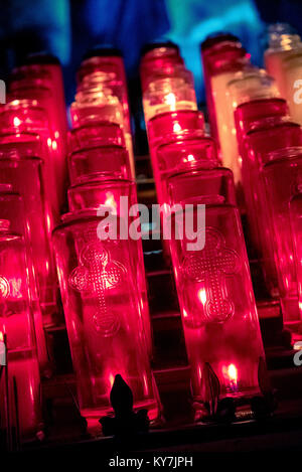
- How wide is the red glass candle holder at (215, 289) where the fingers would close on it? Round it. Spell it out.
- Six centimetres.
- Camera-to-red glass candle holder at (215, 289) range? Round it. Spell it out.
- Seventy-seven centimetres.
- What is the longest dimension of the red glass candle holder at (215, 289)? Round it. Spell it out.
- Twenty centimetres.
